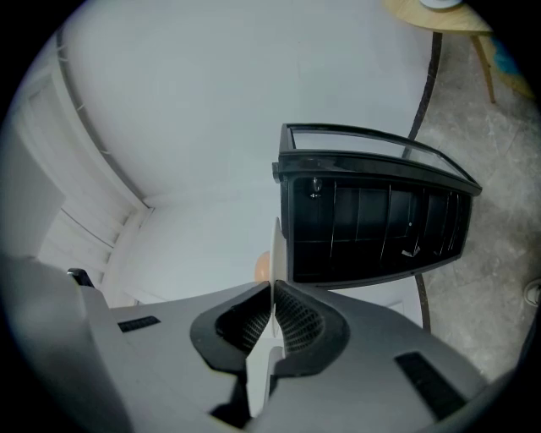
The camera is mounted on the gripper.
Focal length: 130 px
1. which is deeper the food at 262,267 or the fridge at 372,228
The fridge lies farther out.
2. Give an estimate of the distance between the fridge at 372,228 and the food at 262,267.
My estimate is 29.6 inches.
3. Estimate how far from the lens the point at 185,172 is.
I'd estimate 38.0 inches.
